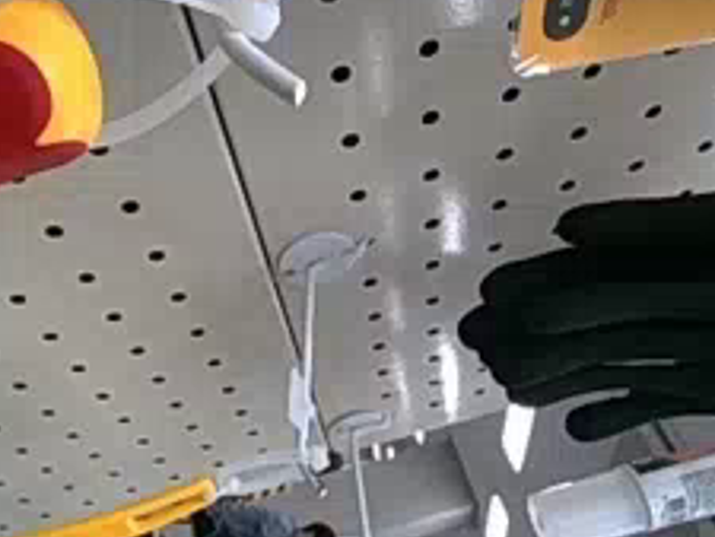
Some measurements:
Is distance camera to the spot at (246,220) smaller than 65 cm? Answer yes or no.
Yes

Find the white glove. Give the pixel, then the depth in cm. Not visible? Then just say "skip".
skip

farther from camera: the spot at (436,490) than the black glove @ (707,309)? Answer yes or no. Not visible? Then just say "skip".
Yes

